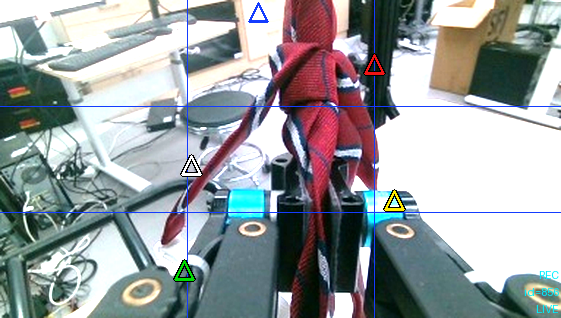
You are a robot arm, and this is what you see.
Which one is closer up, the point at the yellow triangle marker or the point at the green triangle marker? point at the green triangle marker
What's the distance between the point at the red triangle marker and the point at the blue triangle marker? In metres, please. 1.71
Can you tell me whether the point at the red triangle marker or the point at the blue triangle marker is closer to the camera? point at the red triangle marker
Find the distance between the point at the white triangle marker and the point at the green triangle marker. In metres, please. 1.70
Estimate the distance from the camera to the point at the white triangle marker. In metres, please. 1.70
